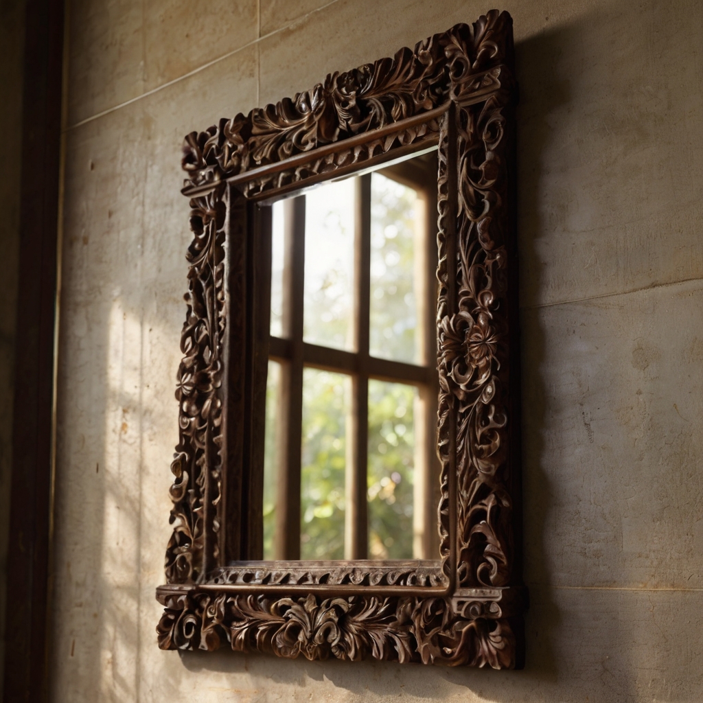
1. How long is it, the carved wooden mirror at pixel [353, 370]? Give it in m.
0.87 m
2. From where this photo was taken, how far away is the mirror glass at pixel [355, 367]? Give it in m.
2.07 m
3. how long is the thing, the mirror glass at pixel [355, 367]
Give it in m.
0.57 m
